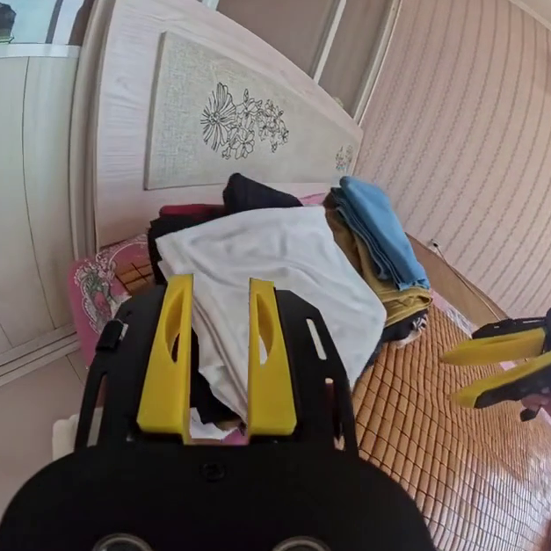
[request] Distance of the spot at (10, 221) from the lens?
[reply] I'd estimate 13.2 in.
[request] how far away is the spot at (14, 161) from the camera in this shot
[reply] I'd say 11.2 in.
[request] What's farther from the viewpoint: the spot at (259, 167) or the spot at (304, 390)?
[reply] That's the spot at (259, 167).
